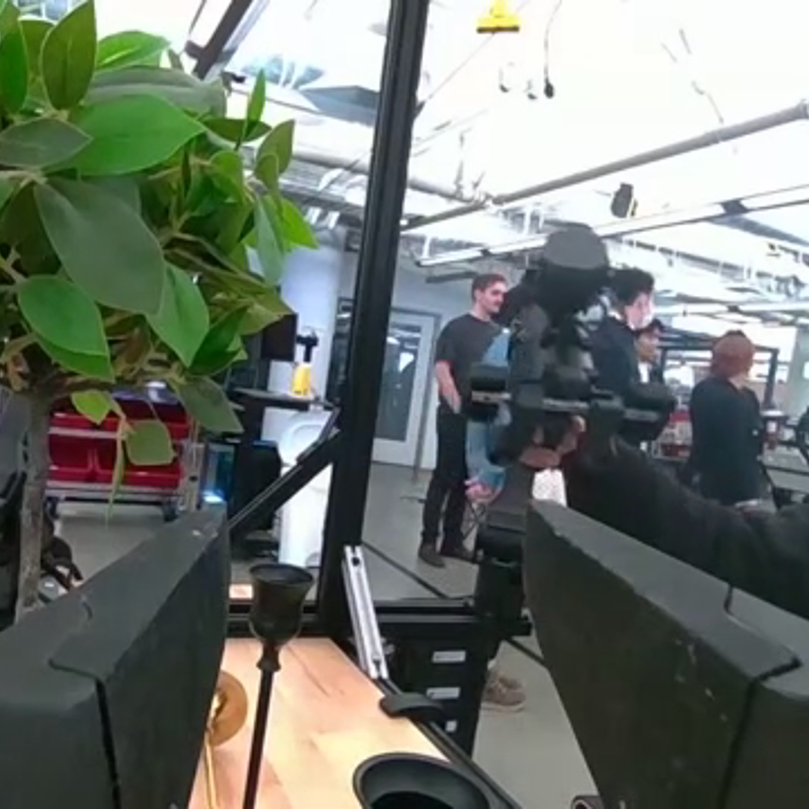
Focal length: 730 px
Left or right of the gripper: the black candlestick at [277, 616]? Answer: left
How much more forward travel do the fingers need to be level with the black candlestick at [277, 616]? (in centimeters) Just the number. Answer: 17.5
